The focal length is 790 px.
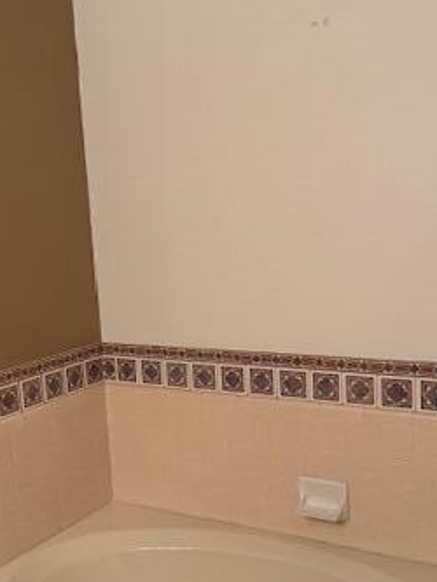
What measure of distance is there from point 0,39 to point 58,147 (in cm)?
37

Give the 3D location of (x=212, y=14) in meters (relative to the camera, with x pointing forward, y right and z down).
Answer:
(2.37, -0.02, -0.81)

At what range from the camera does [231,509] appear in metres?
2.54

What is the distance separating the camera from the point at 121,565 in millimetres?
2456

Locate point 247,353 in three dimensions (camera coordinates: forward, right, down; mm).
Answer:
(2453, 89, 197)

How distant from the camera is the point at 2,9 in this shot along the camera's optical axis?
2342 mm

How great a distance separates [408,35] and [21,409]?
5.02 ft

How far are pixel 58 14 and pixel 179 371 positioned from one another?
121cm

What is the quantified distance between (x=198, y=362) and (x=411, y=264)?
755 millimetres

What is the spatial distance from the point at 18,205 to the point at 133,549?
1.15 meters

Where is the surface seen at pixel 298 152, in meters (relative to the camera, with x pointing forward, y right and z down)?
(2.30, 0.22, -0.39)

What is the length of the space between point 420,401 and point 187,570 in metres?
0.92

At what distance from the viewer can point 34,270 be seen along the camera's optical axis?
8.06 feet

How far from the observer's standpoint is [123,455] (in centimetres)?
274

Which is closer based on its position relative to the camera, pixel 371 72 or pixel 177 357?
pixel 371 72

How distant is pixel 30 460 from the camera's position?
2.44 metres

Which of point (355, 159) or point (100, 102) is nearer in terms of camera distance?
point (355, 159)

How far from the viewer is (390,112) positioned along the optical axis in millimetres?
2149

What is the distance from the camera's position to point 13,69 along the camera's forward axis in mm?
2374

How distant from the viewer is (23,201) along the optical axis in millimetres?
2420
